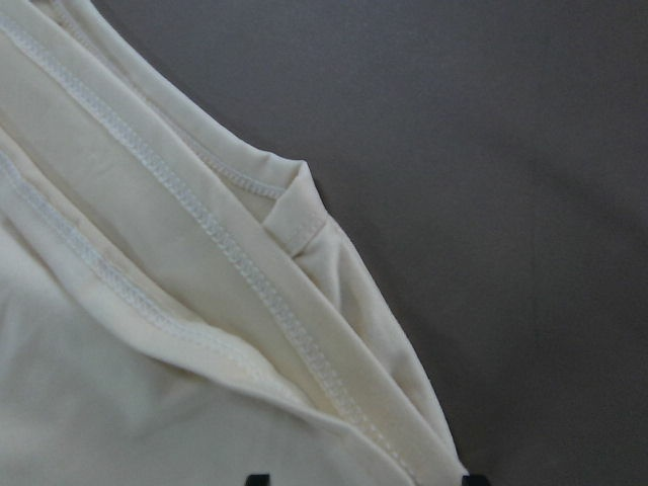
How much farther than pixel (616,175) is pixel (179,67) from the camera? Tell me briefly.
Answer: Around 0.043 m deeper.
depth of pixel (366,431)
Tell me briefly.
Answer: 0.161 m from the camera.
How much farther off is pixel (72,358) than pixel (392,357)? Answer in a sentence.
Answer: It's 0.030 m deeper.
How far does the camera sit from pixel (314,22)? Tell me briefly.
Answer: 0.177 m.
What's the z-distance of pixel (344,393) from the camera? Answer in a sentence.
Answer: It's about 0.164 m away.
